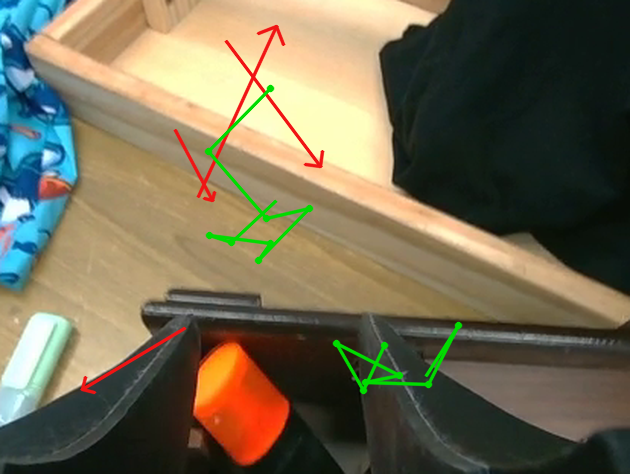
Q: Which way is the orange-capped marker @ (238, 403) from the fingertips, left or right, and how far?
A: left by 1.2 centimetres
